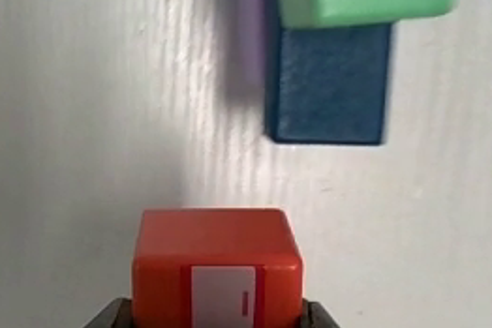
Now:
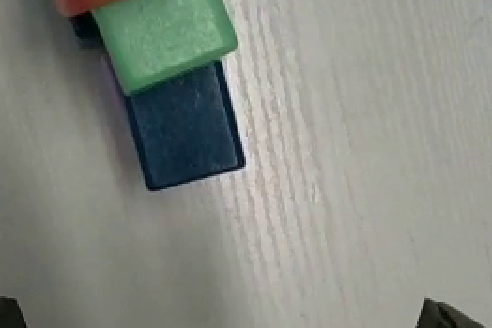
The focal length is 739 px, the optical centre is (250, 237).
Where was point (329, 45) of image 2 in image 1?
[486, 33]
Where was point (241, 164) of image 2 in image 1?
[378, 141]
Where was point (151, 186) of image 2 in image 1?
[274, 135]
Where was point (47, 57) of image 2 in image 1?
out of view
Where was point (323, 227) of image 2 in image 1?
[413, 227]
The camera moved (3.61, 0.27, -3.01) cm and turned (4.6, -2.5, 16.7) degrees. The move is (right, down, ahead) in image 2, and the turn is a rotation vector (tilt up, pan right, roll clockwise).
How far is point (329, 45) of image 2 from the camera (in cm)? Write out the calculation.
Same point in image 1: (486, 33)
Lens distortion: small
With the camera's turn undone = (486, 33) rotated by (-4.6, 2.5, -16.7) degrees = (456, 30)
Parallax in x = 456 - 329 = 127 px
Pixels from centre = 456 - 250 = 206 px
Depth = (focal length * move right - pixels from centre * move ahead) / parallax = (739 * 3.61 - 206 * (-3.01)) / 127 = (2667.79 - (-620.06)) / 127 = 3287.85 / 127 = 25.9 cm
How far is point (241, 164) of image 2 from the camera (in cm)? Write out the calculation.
Same point in image 1: (378, 141)
Lens distortion: small
With the camera's turn undone = (378, 141) rotated by (-4.6, 2.5, -16.7) degrees = (385, 162)
Parallax in x = 385 - 241 = 144 px
Pixels from centre = 385 - 250 = 135 px
Depth = (focal length * move right - pixels from centre * move ahead) / parallax = (739 * 3.61 - 135 * (-3.01)) / 144 = (2667.79 - (-406.35)) / 144 = 3074.14 / 144 = 21.3 cm
